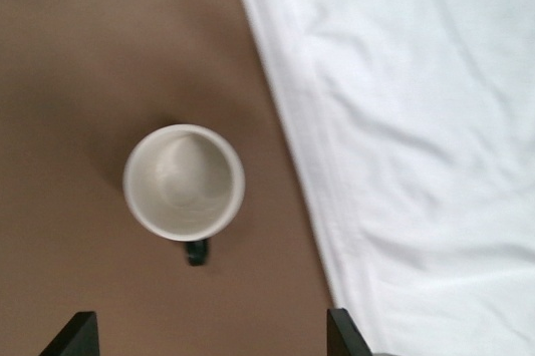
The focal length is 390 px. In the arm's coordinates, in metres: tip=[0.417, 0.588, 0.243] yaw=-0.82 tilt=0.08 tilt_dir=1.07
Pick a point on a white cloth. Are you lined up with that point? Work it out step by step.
White cloth: pixel (408, 44)
Going straight down, the gripper lands at: (232, 222)
Gap right in the image ≈ 0.178 m
Gap up in the image ≈ 0.177 m
Image right, in the arm's axes = (cos(yaw), sin(yaw)) = (cos(-0.82), sin(-0.82)) = (0.682, -0.731)
Image up, in the arm's axes = (-sin(yaw), cos(yaw)) = (0.731, 0.682)
Move = gap right × image right + gap up × image up = 0.178 × (0.682, -0.731) + 0.177 × (0.731, 0.682) = (0.251, -0.009) m
Target = tip + move = (0.417, 0.588) + (0.251, -0.009) = (0.668, 0.579) m
Distance to move = √(0.251² + (-0.009)²) = 0.251 m
Lined up (within 0.02 m)? 0.251 ≥ 0.02, so no
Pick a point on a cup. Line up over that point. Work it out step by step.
Cup: pixel (184, 182)
Going straight down, the gripper lands at: (232, 222)
Gap right in the image ≈ -0.047 m
Gap up in the image ≈ 0.043 m
Image right, in the arm's axes = (cos(yaw), sin(yaw)) = (cos(-0.82), sin(-0.82)) = (0.682, -0.731)
Image up, in the arm's axes = (-sin(yaw), cos(yaw)) = (0.731, 0.682)
Move = gap right × image right + gap up × image up = -0.047 × (0.682, -0.731) + 0.043 × (0.731, 0.682) = (-0.001, 0.064) m
Target = tip + move = (0.417, 0.588) + (-0.001, 0.064) = (0.416, 0.652) m
Distance to move = √((-0.001)² + 0.064²) = 0.064 m
Lined up before moving (within 0.02 m)? 0.064 ≥ 0.02, so no
